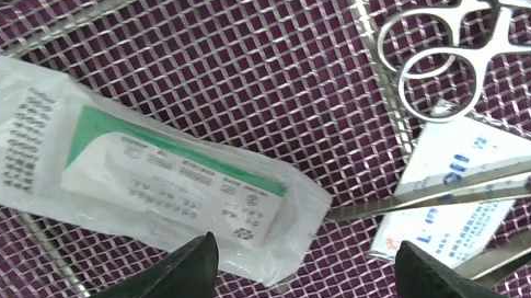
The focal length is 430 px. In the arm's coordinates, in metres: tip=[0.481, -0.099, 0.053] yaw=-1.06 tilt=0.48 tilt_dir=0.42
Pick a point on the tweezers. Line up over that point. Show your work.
Tweezers: at (489, 266)
Where the gripper would land: (301, 215)
Error right in the image ≈ 0.080 m
Error up in the image ≈ -0.025 m
Image right, in the arm's axes = (cos(yaw), sin(yaw)) = (cos(-1.06), sin(-1.06)) = (0.489, -0.872)
Image up, in the arm's axes = (-sin(yaw), cos(yaw)) = (0.872, 0.489)
Move = error right × image right + error up × image up = 0.080 × (0.489, -0.872) + (-0.025) × (0.872, 0.489) = (0.017, -0.082) m
New position = tip + move = (0.481, -0.099) + (0.017, -0.082) = (0.498, -0.181) m
Length of the move = √(0.017² + (-0.082)²) = 0.084 m
Lined up before moving (within 0.02 m)? 0.084 ≥ 0.02, so no
